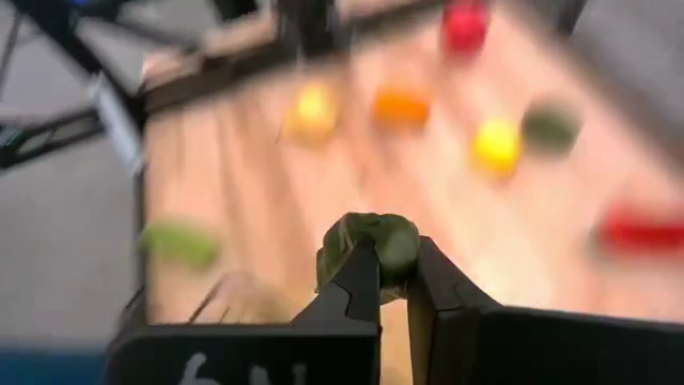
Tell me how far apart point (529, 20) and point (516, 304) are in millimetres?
522

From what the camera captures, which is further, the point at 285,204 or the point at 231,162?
the point at 231,162

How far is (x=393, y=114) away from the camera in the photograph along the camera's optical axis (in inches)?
20.87

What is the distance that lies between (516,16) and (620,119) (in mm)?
276

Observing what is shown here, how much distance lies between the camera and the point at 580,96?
0.530 meters

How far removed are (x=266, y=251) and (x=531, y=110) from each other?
425 mm

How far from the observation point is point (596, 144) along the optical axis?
487mm

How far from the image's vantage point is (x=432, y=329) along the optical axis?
0.061 meters

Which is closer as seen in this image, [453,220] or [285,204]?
[453,220]

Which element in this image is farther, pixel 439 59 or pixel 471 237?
pixel 439 59

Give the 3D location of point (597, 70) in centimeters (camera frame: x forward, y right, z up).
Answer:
(53.8, 39.7, 19.5)

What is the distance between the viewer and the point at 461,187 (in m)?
0.486

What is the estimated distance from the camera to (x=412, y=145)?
53.2 centimetres

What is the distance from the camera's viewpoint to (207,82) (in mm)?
664

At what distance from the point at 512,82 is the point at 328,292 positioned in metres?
0.602

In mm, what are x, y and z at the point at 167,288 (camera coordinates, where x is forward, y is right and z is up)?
(476, -250, -131)

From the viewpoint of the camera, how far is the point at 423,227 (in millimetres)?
465

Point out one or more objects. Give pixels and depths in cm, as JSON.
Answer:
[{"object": "green cucumber", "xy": [400, 247], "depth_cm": 9.2}]
